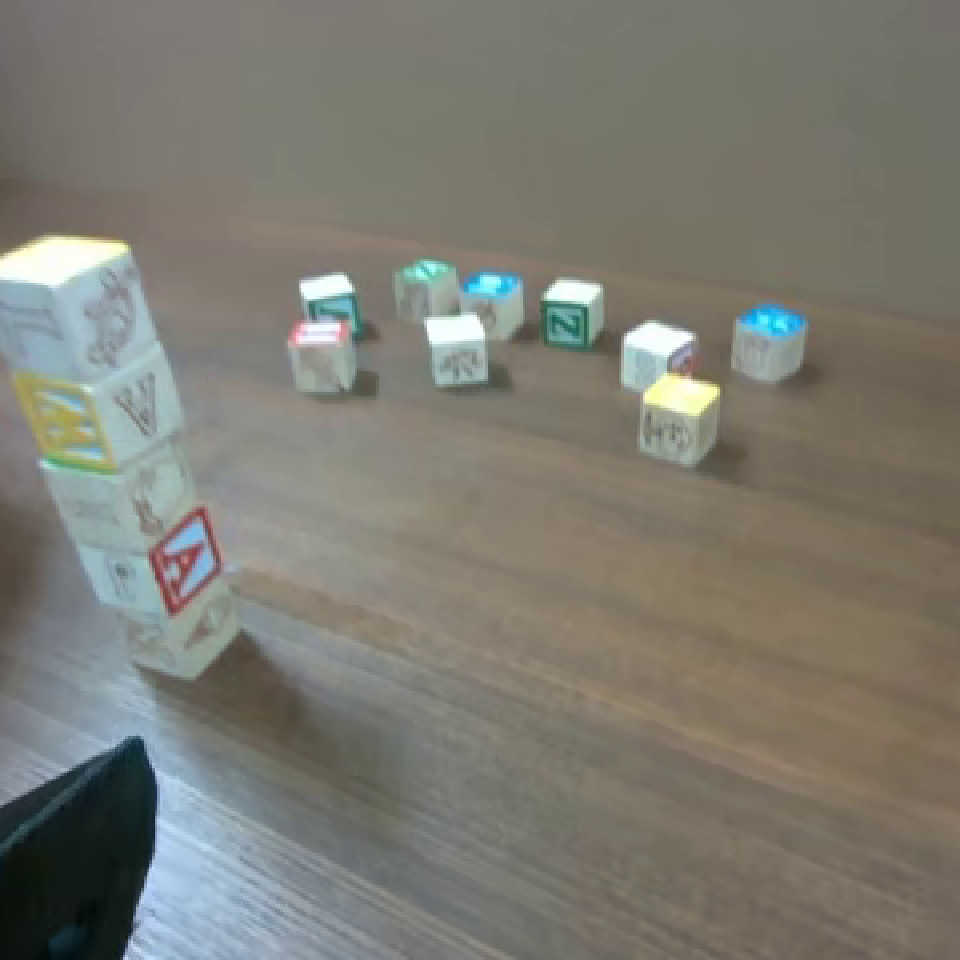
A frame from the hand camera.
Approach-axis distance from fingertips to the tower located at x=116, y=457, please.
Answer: 6.4 inches
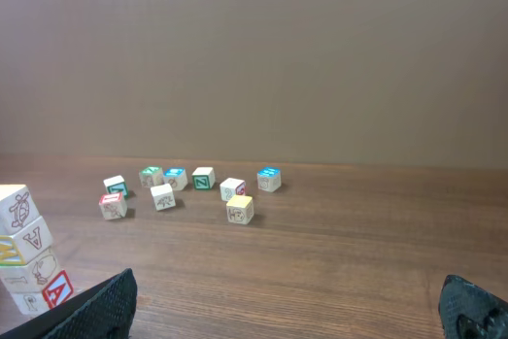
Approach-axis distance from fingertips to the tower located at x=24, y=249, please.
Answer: 5.3 inches
